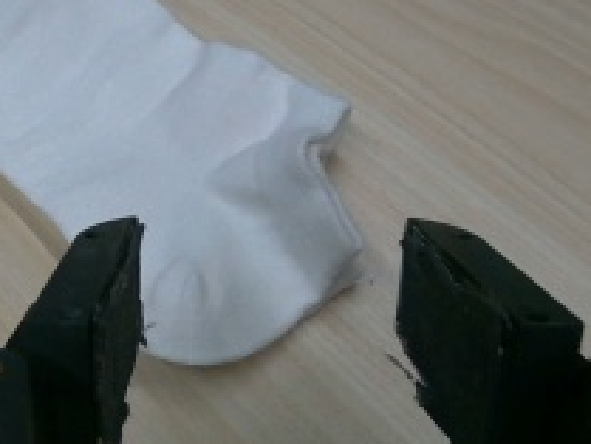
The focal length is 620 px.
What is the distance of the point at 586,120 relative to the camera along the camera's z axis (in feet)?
0.677

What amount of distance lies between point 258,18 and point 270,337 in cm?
11.9

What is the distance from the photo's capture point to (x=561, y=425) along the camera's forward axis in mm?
76

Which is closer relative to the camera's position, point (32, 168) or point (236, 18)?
point (32, 168)

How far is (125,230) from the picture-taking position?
0.092 metres

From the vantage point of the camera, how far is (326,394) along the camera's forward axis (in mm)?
161

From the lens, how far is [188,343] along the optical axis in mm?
159

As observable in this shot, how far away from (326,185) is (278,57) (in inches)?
2.38

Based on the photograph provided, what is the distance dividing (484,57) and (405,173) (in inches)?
2.18

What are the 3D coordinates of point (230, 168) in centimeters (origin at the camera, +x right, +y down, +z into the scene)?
(-2.0, -1.6, 18.0)

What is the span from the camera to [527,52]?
219 millimetres

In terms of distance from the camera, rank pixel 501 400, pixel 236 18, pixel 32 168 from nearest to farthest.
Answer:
pixel 501 400
pixel 32 168
pixel 236 18

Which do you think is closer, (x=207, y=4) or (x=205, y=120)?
(x=205, y=120)

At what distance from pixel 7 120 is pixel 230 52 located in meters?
0.076

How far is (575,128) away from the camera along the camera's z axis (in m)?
0.205

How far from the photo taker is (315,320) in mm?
170

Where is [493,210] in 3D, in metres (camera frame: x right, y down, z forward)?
(0.057, -0.003, 0.189)

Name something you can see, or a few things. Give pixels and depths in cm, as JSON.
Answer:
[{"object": "sock", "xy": [142, 128], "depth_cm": 19.2}]
